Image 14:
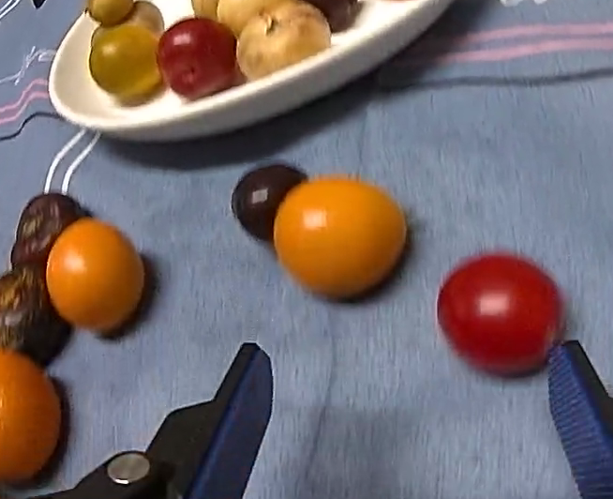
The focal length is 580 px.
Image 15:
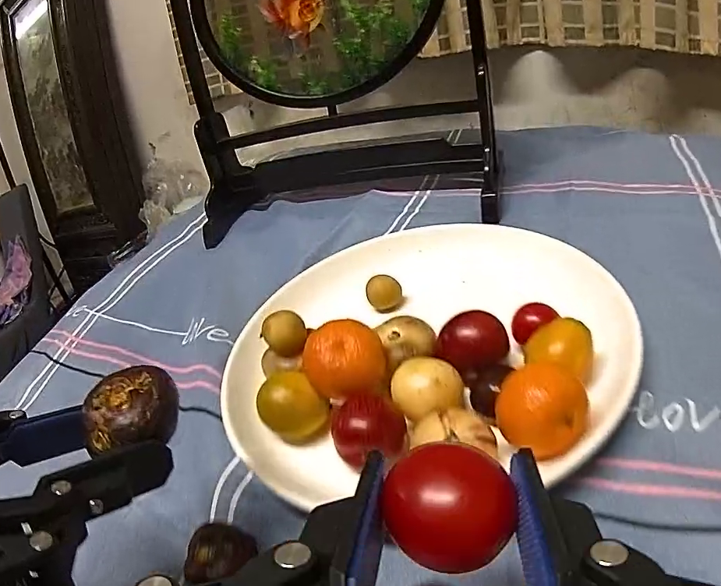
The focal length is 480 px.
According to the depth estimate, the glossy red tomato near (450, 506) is 9 centimetres from the camera.
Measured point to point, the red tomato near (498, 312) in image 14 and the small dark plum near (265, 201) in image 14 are 9 centimetres apart.
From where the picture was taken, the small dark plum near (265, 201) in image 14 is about 19 centimetres away.
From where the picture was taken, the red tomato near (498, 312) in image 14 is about 13 centimetres away.
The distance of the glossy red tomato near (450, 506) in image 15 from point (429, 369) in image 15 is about 15 centimetres.
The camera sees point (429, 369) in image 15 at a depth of 24 centimetres.
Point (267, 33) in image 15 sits 49 centimetres from the camera.
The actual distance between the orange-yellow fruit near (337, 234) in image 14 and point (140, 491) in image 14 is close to 10 centimetres.
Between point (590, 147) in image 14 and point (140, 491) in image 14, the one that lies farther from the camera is point (590, 147) in image 14.
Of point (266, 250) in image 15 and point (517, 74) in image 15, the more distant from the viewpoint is point (517, 74) in image 15.
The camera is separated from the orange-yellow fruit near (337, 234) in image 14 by 16 centimetres.
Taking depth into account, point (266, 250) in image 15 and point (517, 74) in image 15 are 82 centimetres apart.
